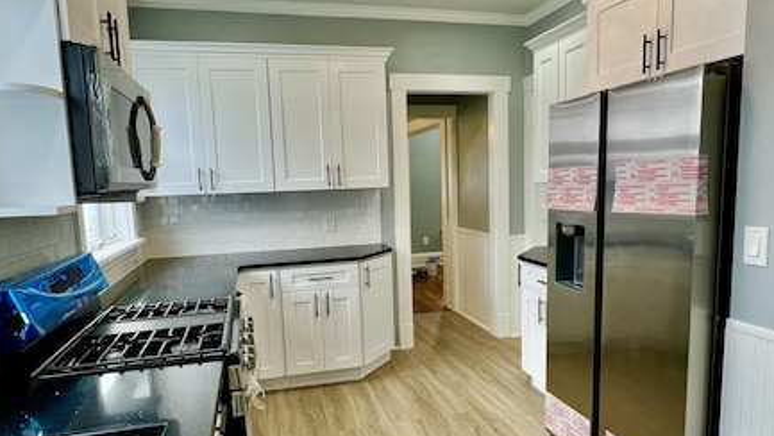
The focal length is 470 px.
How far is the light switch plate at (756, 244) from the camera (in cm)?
147.1
